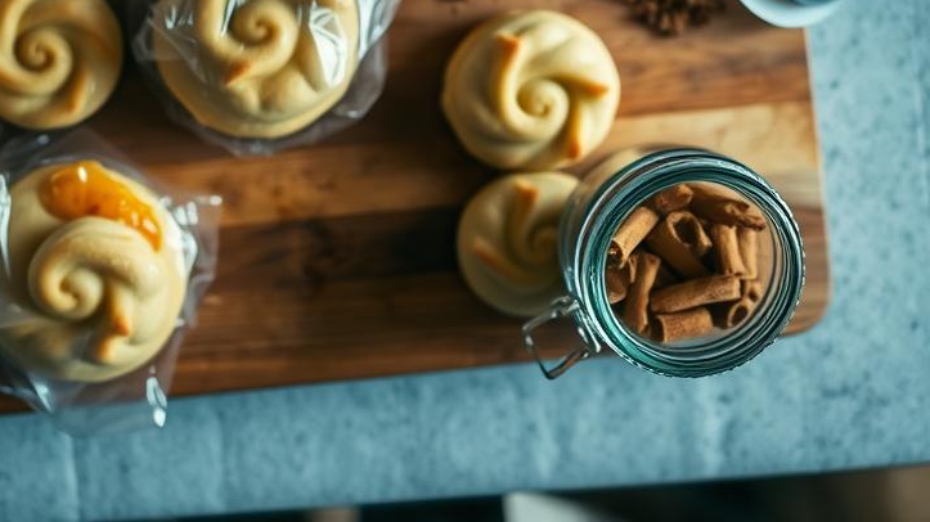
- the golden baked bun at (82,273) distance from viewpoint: 588 mm.
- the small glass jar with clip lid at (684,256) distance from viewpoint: 572 mm.
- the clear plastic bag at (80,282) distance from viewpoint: 587 mm.
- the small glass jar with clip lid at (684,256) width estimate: 77 mm.
